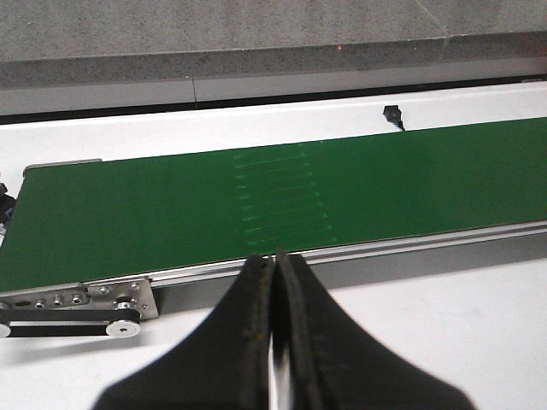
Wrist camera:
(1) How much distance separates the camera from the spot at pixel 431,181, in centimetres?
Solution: 43.4
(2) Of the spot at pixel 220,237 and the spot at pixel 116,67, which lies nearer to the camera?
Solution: spot at pixel 220,237
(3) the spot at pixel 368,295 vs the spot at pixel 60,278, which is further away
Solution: spot at pixel 368,295
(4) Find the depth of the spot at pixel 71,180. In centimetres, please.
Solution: 42.8
